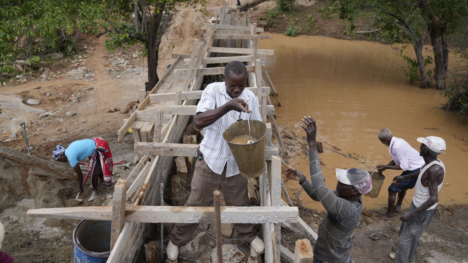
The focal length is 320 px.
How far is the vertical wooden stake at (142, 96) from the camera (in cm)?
706.2
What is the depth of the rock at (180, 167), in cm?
432.8
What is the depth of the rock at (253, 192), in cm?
423.0
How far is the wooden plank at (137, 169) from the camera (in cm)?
418.4
